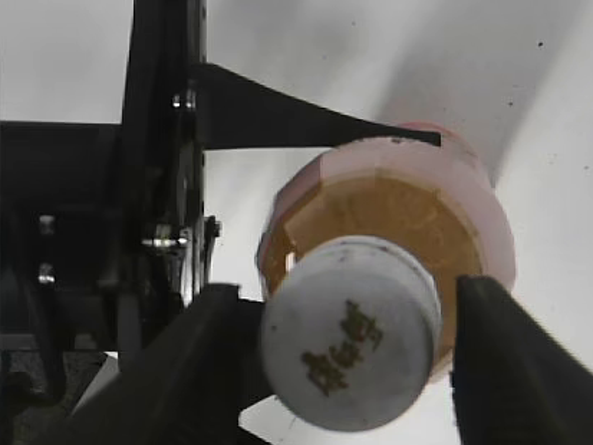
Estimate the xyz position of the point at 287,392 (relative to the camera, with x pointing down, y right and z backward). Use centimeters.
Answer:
(2.9, -0.1, -12.1)

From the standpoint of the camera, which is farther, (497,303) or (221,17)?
(221,17)

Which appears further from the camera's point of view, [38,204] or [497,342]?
[38,204]

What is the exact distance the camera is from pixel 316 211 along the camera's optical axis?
0.162 meters

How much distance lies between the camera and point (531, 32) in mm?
303

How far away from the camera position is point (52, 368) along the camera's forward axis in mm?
205

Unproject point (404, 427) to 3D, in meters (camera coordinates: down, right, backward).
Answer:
(0.101, 0.054, -0.353)

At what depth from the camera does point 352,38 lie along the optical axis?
1.055 feet

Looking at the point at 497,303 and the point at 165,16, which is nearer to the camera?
the point at 497,303

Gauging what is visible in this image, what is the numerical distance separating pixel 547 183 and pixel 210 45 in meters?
0.171

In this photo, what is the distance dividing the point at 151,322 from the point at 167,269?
15 mm

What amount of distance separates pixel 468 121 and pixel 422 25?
0.049 meters

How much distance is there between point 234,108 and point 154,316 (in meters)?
0.064

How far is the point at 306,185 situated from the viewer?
0.171 m

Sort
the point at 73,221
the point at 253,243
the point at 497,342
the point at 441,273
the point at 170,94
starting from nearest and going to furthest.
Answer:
1. the point at 497,342
2. the point at 441,273
3. the point at 73,221
4. the point at 170,94
5. the point at 253,243

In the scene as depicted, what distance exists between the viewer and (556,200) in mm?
315

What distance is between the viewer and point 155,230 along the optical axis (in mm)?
193

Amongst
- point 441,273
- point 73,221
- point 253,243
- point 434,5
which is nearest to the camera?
point 441,273

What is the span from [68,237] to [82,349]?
0.127 ft

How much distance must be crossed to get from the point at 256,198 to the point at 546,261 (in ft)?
0.463

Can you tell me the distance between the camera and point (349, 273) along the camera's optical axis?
0.115 meters

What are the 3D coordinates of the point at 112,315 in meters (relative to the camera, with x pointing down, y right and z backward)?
(0.025, -0.049, -0.198)

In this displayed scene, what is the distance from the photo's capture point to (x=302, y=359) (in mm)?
120
